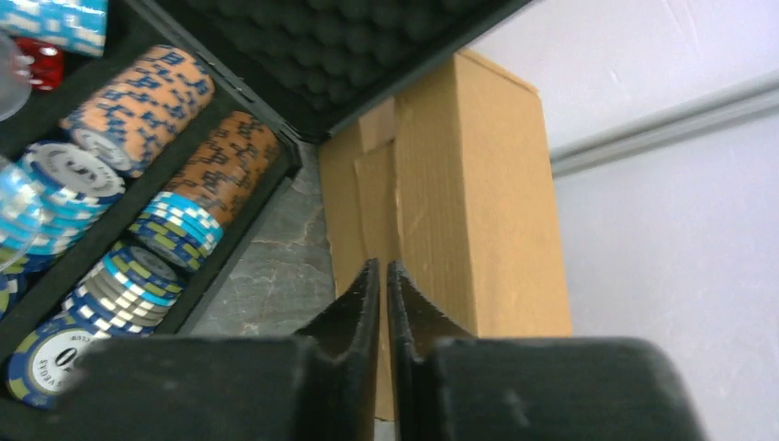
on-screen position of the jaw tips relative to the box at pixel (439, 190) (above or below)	below
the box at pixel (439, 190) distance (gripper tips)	103 millimeters
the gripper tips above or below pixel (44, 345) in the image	above
